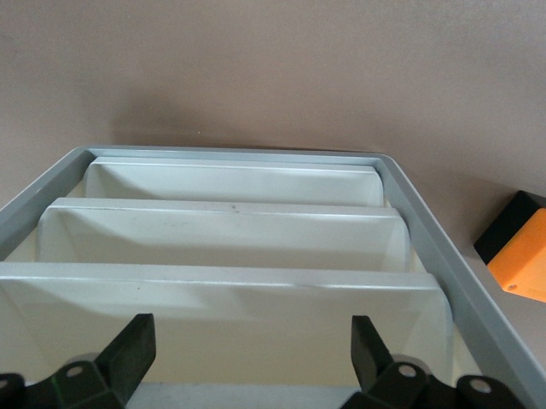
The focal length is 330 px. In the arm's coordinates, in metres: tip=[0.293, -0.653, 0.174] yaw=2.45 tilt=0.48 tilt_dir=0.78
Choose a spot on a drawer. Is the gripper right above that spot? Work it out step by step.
Drawer: at (222, 294)
Going straight down, the gripper lands at: (258, 297)
Offset right in the image ~ -0.020 m
Offset up in the image ~ 0.003 m
Image right, in the arm's axes = (cos(yaw), sin(yaw)) = (cos(2.45), sin(2.45)) = (-0.770, 0.638)
Image up, in the arm's axes = (-sin(yaw), cos(yaw)) = (-0.638, -0.770)
Move = offset right * image right + offset up * image up = -0.020 * (-0.770, 0.638) + 0.003 * (-0.638, -0.770) = (0.013, -0.015) m
Target = tip + move = (0.293, -0.653) + (0.013, -0.015) = (0.306, -0.668) m
Distance to move = sqrt(0.013**2 + (-0.015)**2) = 0.01985 m
Lined up (within 0.02 m)? 0.01985 < 0.02, so yes
